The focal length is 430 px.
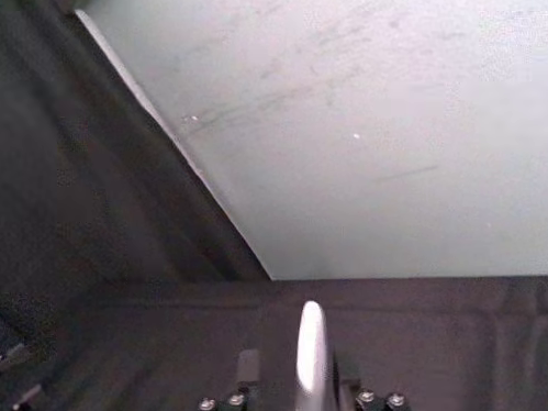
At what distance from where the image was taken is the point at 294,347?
1.430 ft

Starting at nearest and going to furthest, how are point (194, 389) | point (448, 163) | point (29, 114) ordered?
point (194, 389), point (448, 163), point (29, 114)

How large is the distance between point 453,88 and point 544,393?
1.409 ft

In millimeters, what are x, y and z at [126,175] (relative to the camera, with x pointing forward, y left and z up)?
(929, 318, 65)

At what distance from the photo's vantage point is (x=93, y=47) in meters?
0.859

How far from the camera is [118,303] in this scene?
77.2 cm

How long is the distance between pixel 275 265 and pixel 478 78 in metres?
0.650

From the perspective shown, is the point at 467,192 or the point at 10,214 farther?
the point at 10,214

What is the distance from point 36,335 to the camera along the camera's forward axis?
0.858 m

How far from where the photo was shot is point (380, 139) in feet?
2.299

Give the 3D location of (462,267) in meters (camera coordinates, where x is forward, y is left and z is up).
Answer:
(0.783, -0.341, -0.112)

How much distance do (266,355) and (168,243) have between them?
59.4 cm

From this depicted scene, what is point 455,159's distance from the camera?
659mm

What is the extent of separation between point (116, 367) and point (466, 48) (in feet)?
2.056

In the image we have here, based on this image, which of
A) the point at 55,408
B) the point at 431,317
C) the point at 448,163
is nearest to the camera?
the point at 431,317

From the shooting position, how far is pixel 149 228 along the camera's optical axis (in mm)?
968

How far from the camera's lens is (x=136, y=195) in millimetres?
946

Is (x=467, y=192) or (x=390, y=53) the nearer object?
(x=390, y=53)

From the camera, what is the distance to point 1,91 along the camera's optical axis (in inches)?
31.79

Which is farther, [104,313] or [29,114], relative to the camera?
[29,114]

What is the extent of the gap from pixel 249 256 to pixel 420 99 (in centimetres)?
56.9

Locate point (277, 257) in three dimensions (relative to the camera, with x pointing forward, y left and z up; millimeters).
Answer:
(1047, -8, -126)

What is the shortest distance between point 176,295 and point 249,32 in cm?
43.4
